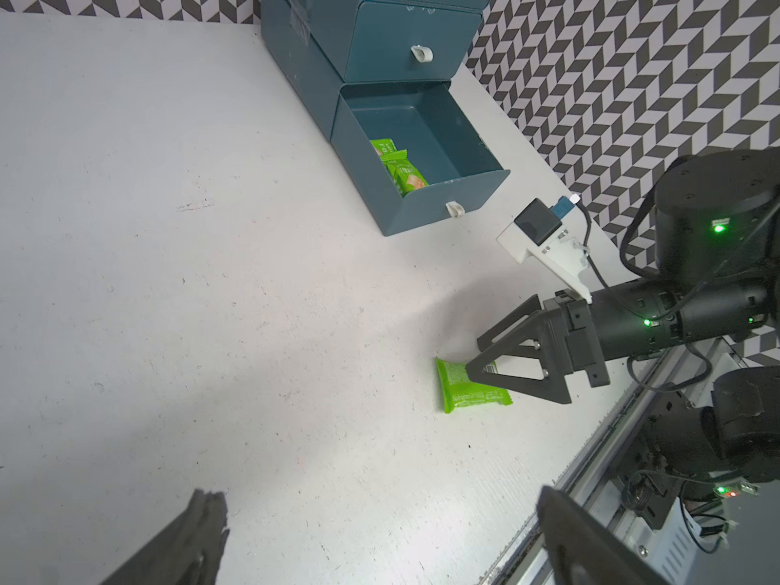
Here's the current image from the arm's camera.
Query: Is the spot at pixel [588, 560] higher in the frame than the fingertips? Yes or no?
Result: No.
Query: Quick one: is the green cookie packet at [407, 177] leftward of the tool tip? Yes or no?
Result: no
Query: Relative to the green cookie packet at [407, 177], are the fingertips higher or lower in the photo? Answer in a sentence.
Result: The fingertips are lower in the photo.
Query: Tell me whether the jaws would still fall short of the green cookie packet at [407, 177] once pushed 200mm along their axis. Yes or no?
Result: yes
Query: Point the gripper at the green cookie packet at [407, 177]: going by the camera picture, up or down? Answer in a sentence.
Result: Shift up, then it points at the green cookie packet at [407, 177].
